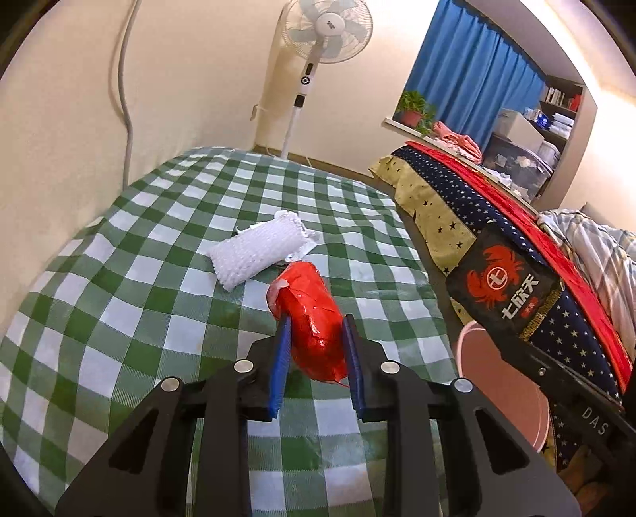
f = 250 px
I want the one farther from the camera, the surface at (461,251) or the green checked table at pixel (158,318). surface at (461,251)
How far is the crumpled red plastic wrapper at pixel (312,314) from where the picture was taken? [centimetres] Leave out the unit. 11.4
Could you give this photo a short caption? A gripper reaches toward a crumpled red plastic item beside a white roll on a checked cloth.
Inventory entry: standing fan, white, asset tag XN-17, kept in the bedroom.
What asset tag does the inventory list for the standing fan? The standing fan's asset tag is XN-17.
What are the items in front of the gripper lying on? A green and white checked cloth
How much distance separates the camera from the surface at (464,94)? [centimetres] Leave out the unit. 161.1
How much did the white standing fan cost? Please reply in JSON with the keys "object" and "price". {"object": "white standing fan", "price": "cannot tell from the photo"}
